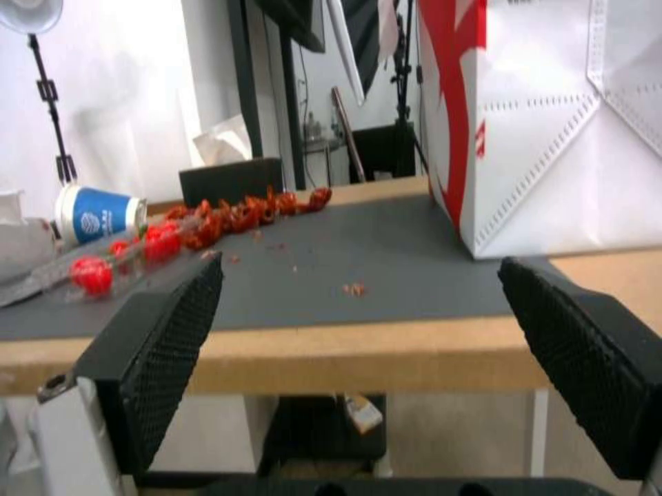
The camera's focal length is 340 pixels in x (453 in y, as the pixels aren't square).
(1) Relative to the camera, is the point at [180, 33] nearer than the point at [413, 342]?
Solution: no
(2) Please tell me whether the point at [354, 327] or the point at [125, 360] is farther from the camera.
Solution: point at [354, 327]
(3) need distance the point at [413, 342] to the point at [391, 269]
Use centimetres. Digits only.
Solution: 10.5
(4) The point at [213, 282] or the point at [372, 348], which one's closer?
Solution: point at [213, 282]
